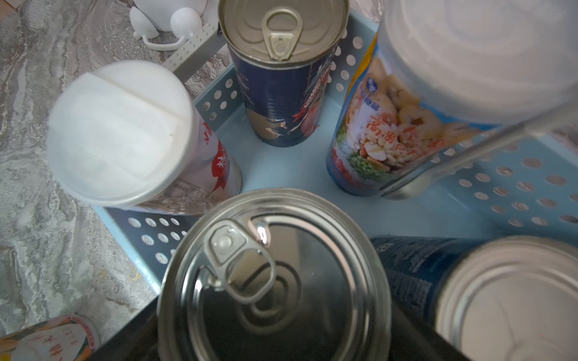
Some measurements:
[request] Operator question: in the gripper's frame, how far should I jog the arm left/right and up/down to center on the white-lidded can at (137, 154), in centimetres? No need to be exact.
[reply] You'd move 6 centimetres to the left and 6 centimetres up.
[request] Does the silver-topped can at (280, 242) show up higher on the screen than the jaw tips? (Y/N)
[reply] Y.
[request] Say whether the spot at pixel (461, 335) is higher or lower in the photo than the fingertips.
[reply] In the photo, the spot at pixel (461, 335) appears lower than the fingertips.
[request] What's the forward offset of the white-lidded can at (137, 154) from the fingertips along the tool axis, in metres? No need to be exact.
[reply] 0.02 metres from the fingertips.
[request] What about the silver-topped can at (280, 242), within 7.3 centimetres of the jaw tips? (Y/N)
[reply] Y
